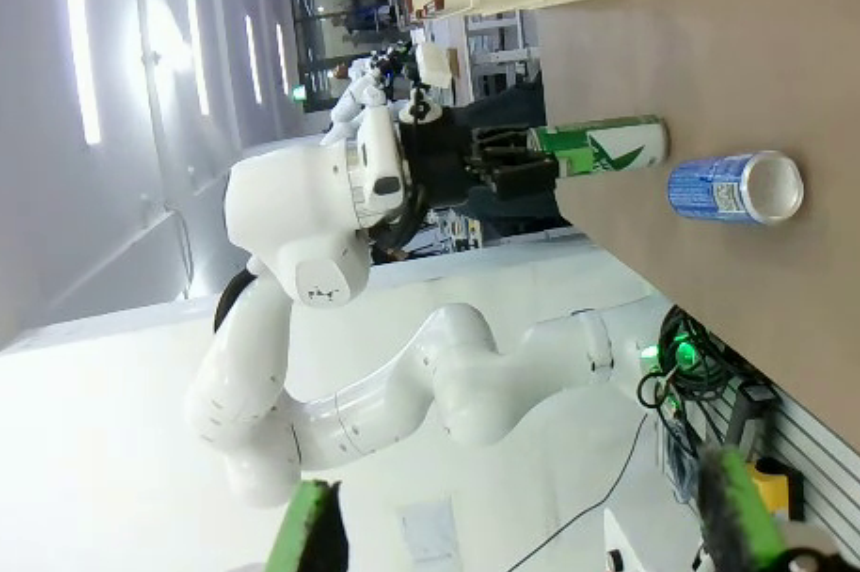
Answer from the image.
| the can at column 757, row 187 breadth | 46 mm |
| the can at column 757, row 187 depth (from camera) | 465 mm |
